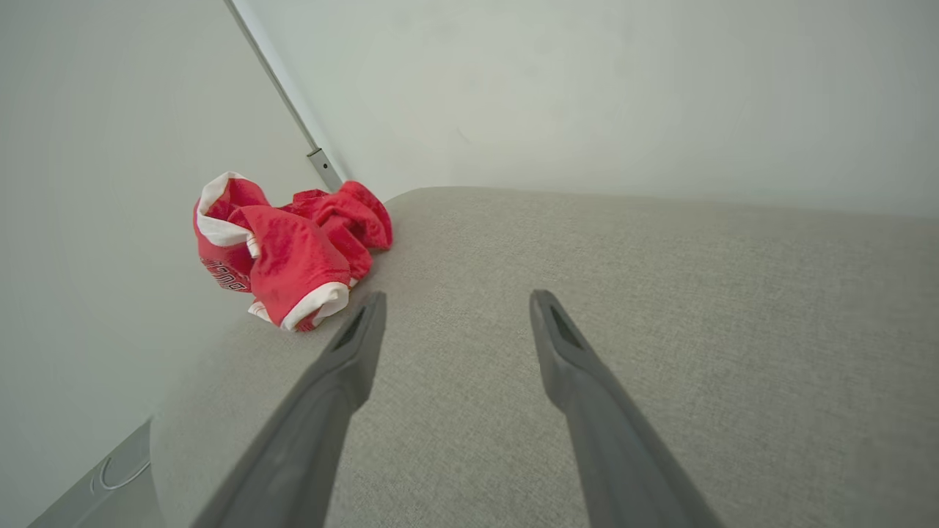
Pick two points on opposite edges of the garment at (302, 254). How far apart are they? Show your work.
Physical span ≈ 17.0 cm
Edge pixels: (198, 246), (371, 260)
Span in pixels = √((371 − 198)² + (260 − 246)²) = 174 px
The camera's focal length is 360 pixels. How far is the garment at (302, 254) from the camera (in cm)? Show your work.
Depth = focal length × physical span ÷ span in pixels = 360 × 17.0 ÷ 174 = 35.2 cm
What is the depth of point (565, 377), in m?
0.079
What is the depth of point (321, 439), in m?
0.065
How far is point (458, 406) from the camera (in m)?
0.225
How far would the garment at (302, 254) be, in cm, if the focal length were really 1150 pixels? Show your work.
Depth = focal length × physical span ÷ span in pixels = 1150 × 17.0 ÷ 174 = 112.4 cm
